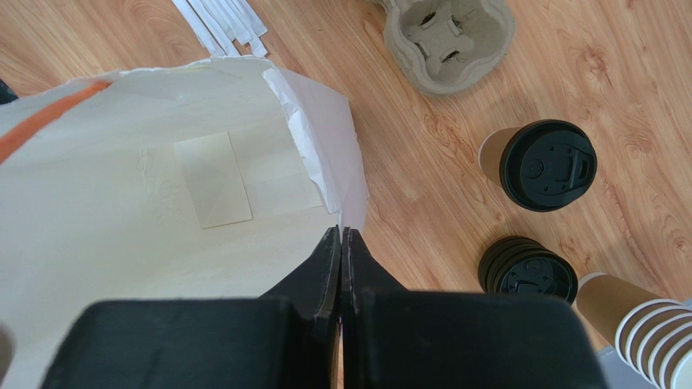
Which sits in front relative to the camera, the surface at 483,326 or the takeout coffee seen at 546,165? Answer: surface at 483,326
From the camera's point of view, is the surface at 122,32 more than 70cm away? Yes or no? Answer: no
